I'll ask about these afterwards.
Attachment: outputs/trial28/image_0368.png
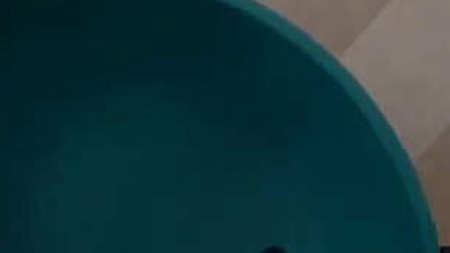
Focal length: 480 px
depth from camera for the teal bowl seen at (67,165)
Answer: ~168 mm
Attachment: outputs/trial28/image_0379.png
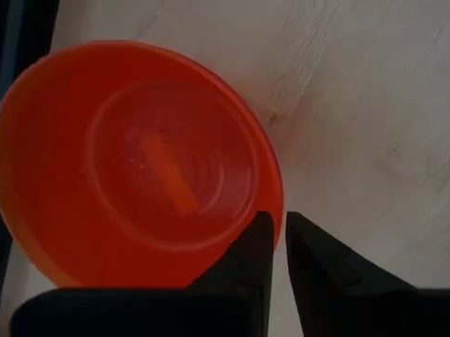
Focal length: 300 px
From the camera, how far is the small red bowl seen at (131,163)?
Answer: ~153 mm
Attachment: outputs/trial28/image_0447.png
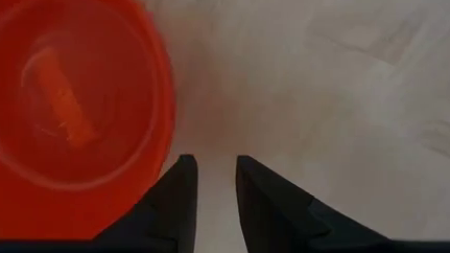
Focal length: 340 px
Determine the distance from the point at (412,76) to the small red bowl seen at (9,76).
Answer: ~187 mm
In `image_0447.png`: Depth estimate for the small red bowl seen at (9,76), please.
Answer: ~152 mm
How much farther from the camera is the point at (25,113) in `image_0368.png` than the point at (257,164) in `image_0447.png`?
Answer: 59 mm
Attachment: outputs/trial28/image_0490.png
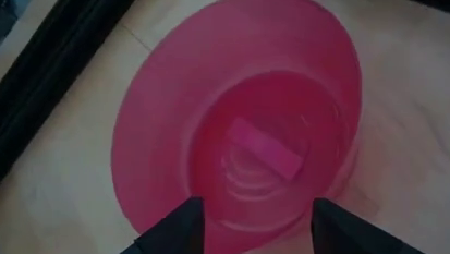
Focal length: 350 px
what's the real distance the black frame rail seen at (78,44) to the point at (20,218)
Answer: ~157 mm
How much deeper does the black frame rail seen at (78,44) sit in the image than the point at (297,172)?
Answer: ~146 mm
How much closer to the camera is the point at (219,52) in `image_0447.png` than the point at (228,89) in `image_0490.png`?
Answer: 50 mm
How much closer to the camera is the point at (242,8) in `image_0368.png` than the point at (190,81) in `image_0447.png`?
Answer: 51 mm
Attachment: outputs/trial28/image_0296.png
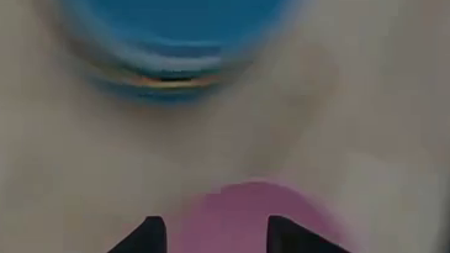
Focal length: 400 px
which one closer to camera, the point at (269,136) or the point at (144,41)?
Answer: the point at (144,41)
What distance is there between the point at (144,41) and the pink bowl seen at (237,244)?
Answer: ~179 mm
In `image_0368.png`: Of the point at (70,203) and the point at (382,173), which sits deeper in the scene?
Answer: the point at (70,203)
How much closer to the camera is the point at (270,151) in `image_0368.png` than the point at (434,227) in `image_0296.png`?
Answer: 237 mm
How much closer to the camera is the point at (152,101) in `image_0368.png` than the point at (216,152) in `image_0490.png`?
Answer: 41 mm
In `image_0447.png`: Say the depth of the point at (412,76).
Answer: ~158 mm
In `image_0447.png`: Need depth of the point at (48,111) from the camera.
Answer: ~158 mm
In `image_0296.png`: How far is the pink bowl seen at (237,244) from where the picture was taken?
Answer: ~306 mm
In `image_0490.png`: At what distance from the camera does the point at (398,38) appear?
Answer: ~171 mm
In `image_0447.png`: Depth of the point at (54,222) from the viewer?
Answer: ~145 mm
